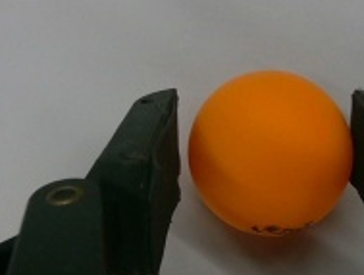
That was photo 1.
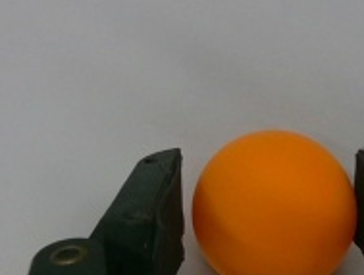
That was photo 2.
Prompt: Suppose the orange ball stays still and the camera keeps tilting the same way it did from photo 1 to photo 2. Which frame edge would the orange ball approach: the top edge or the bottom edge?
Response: the bottom edge

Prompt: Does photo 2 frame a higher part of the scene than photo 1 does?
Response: yes

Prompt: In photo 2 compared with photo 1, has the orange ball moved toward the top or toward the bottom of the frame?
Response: toward the bottom

